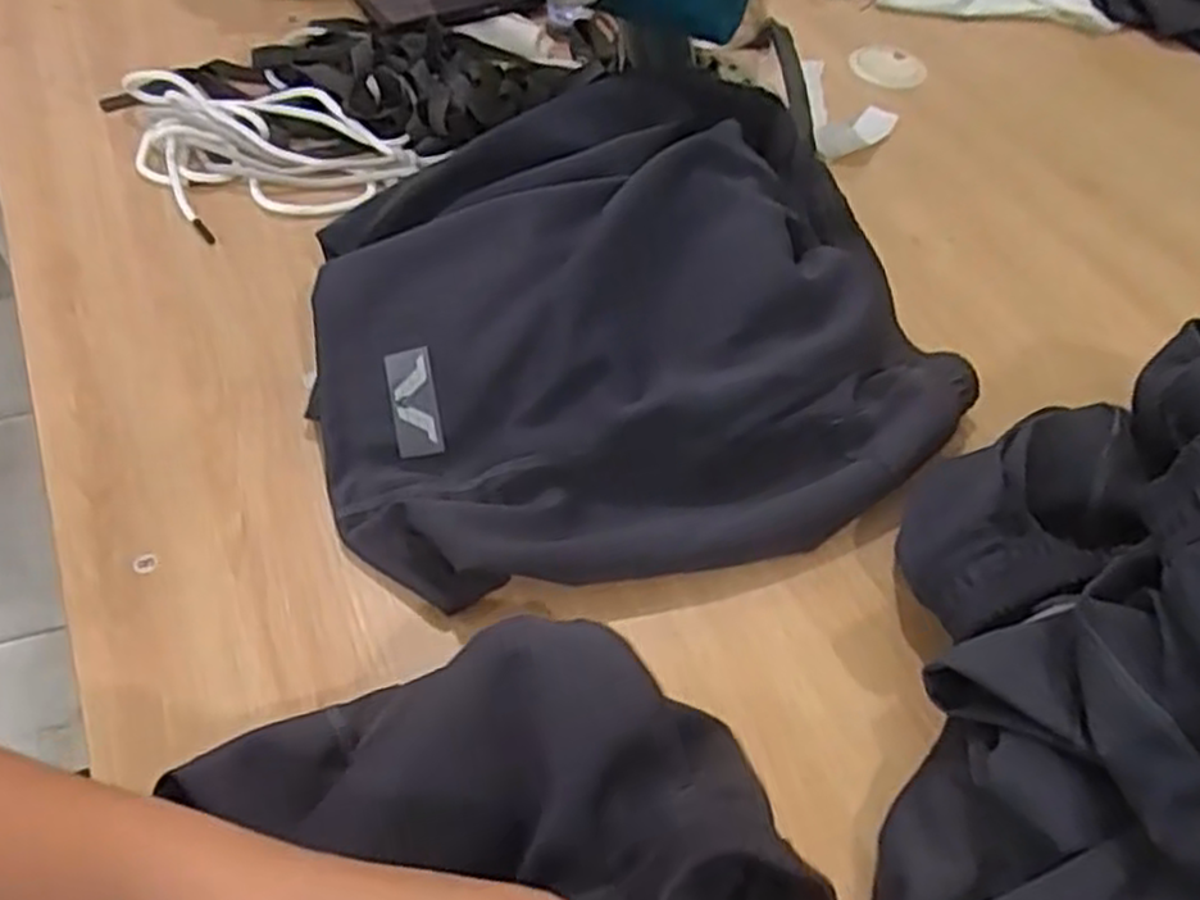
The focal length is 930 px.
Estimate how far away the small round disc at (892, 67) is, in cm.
81.2
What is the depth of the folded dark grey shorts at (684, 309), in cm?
53.5
